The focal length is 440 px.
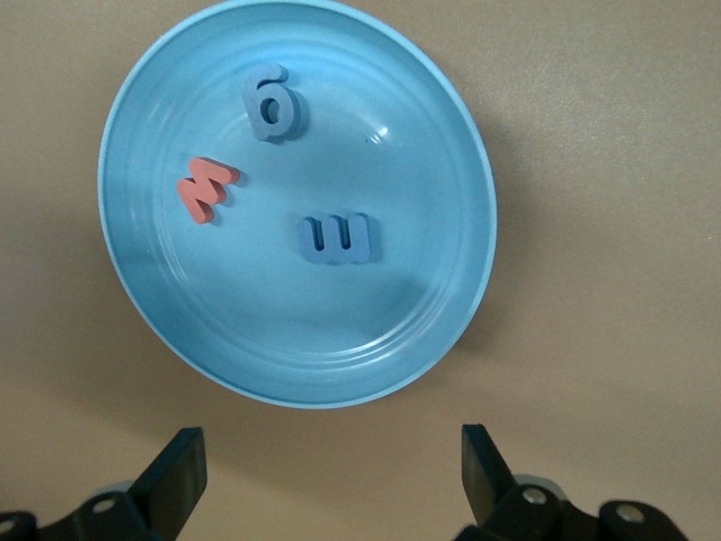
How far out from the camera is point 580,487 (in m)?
0.247

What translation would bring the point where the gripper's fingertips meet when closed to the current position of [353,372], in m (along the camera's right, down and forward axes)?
(0.006, -0.006, 0.071)

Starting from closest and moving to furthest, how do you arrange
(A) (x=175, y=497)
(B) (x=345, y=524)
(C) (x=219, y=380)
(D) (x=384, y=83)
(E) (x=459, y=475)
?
(A) (x=175, y=497)
(D) (x=384, y=83)
(C) (x=219, y=380)
(E) (x=459, y=475)
(B) (x=345, y=524)

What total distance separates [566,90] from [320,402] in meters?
0.190

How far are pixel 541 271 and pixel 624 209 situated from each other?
0.045 metres

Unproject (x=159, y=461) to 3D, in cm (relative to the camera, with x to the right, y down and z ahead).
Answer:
(-5.8, 5.4, 12.4)

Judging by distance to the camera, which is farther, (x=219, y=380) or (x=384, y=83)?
(x=219, y=380)

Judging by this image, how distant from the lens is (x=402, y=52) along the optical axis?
17.5 cm

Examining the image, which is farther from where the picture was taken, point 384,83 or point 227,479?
point 227,479

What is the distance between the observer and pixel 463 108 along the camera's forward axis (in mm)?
173

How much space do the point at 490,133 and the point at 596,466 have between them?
0.625ft

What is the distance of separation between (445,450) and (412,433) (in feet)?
0.071

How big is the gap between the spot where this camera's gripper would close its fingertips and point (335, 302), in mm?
84

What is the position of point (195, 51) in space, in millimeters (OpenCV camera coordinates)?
(-76, -100, 196)

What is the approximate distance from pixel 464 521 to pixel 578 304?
157 millimetres

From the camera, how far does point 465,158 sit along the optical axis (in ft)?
0.619

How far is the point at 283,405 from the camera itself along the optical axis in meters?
0.235

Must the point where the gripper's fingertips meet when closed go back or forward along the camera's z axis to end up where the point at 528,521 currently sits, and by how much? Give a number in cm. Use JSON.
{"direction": "back", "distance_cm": 6.9}

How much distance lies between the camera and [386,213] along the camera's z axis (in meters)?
0.215

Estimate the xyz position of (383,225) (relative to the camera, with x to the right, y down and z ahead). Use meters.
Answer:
(0.010, -0.023, 0.217)

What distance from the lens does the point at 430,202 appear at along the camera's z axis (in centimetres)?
20.8

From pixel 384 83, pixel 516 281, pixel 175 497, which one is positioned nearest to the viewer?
pixel 175 497

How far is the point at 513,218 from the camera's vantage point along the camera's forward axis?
0.680ft

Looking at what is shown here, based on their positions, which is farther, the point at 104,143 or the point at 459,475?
the point at 459,475

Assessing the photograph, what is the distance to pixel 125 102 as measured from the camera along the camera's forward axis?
20.2 cm

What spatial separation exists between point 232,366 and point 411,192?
138 mm

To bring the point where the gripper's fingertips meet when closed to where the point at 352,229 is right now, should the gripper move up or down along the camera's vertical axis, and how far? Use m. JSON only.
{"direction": "up", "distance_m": 0.081}
